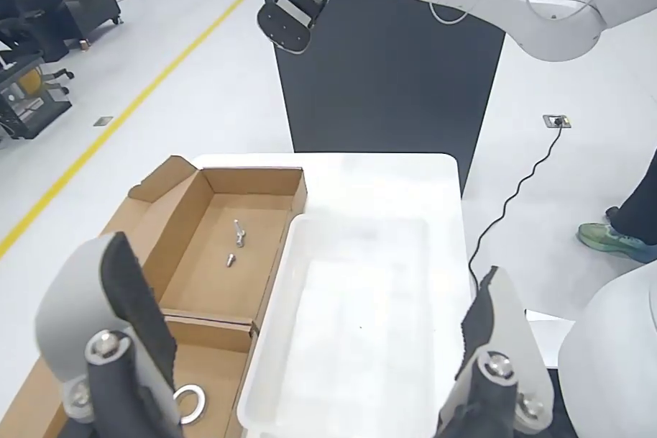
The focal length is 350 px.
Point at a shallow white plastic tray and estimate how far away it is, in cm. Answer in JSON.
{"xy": [340, 380], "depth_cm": 45.3}
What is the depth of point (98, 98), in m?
2.857
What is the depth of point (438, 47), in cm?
104.7
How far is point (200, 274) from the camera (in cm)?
60.0
